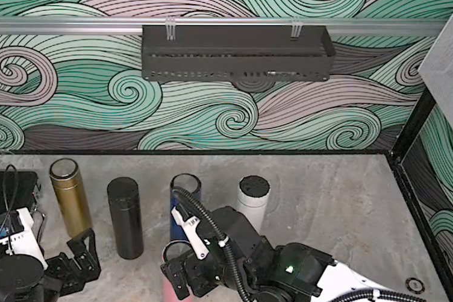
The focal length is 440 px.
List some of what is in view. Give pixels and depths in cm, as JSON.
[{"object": "gold thermos", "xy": [66, 177], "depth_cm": 89.4}]
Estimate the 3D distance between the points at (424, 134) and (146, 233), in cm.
78.3
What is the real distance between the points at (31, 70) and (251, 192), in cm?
62.7
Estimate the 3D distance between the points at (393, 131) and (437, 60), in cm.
25.9
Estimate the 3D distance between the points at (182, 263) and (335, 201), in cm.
62.9
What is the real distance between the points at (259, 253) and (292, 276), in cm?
5.8
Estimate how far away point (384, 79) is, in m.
1.109
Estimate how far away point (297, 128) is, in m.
1.231
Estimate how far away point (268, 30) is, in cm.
96.6
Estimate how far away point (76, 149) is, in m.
1.257
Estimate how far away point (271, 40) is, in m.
0.981
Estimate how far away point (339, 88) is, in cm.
111.9
